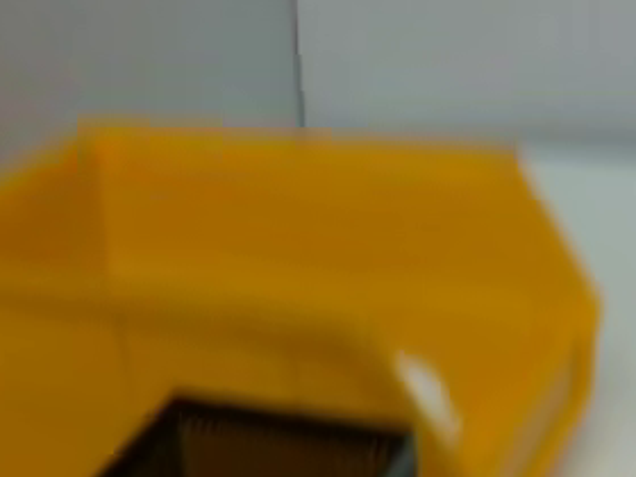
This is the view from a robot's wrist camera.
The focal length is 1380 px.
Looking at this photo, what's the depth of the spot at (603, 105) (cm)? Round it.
~84 cm

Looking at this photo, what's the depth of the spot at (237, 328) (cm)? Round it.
~42 cm

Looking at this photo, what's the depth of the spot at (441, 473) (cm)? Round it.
~41 cm

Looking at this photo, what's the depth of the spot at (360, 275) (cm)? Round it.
~55 cm

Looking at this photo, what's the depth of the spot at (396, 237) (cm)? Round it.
~53 cm

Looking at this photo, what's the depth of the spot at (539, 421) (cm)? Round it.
~47 cm

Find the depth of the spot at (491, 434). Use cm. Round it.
~45 cm

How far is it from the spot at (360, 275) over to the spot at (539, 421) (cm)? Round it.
~11 cm

